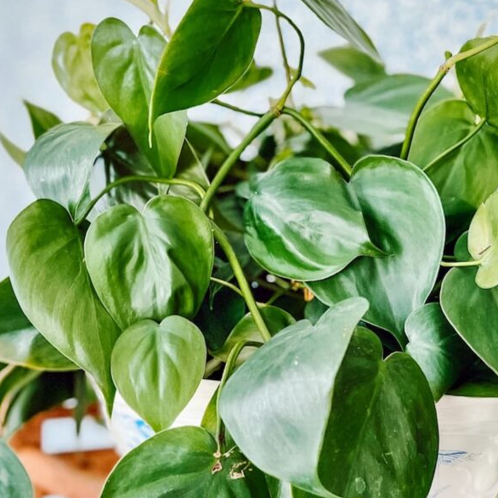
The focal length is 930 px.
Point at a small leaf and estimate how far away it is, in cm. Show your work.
Pixel: (149, 259)
Edges: (97, 291), (209, 224)
Size in the image = sqrt((209 - 97)^2 + (291 - 224)^2) = 131 px
Physical size: about 5.9 cm
Depth = focal length * physical size / size in the image = 930 * 5.9 / 131 = 41.9 cm
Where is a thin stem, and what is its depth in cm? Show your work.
Pixel: (319, 138)
Edges: (286, 107), (350, 173)
Size in the image = sqrt((350 - 286)^2 + (173 - 107)^2) = 92 px
Physical size: about 4.4 cm
Depth = focal length * physical size / size in the image = 930 * 4.4 / 92 = 44.5 cm
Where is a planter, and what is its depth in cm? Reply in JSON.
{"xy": [451, 485], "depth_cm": 48.9}
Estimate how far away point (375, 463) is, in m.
0.354
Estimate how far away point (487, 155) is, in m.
0.458
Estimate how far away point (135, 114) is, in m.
0.456
